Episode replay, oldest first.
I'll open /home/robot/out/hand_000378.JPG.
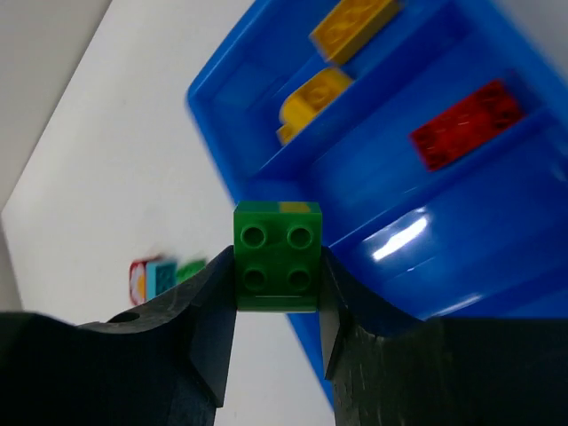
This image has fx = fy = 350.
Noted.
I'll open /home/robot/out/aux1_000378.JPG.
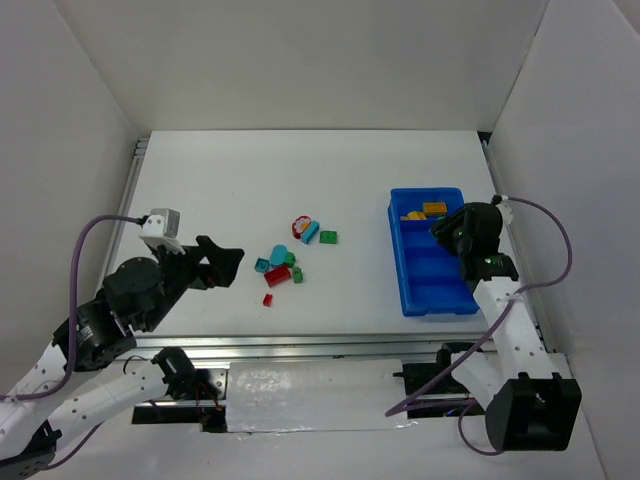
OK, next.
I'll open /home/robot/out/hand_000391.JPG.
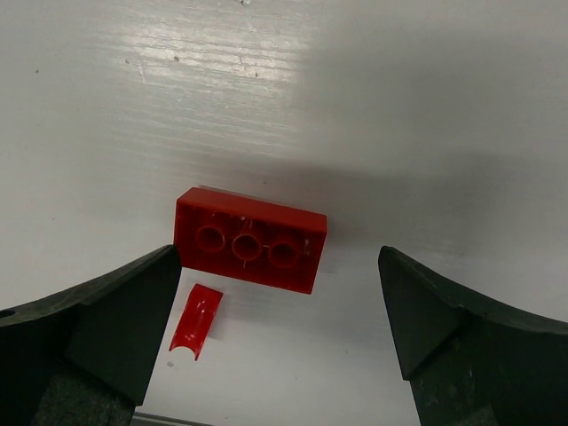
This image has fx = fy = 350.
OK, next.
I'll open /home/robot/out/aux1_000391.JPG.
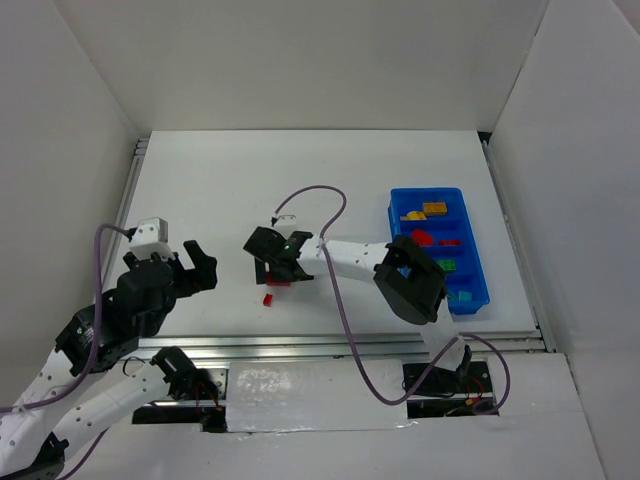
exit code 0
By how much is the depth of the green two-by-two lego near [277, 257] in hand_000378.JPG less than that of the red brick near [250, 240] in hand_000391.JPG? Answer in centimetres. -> 2.3 centimetres
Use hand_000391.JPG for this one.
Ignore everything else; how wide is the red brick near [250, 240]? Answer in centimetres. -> 3.5 centimetres
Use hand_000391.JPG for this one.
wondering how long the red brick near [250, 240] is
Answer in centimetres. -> 6.3 centimetres
